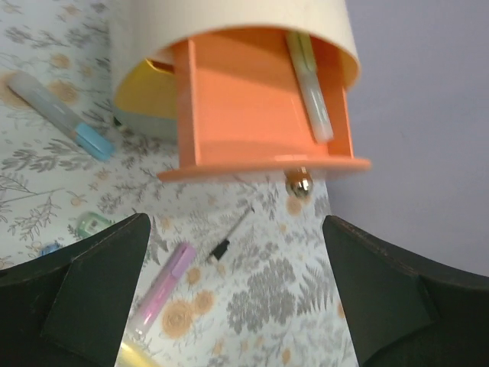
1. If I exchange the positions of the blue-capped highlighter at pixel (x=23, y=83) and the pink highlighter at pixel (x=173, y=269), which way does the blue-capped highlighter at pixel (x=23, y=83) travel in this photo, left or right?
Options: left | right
right
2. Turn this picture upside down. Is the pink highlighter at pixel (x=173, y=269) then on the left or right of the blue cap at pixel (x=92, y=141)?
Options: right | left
left
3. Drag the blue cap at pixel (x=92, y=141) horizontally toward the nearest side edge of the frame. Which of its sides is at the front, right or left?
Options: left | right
left
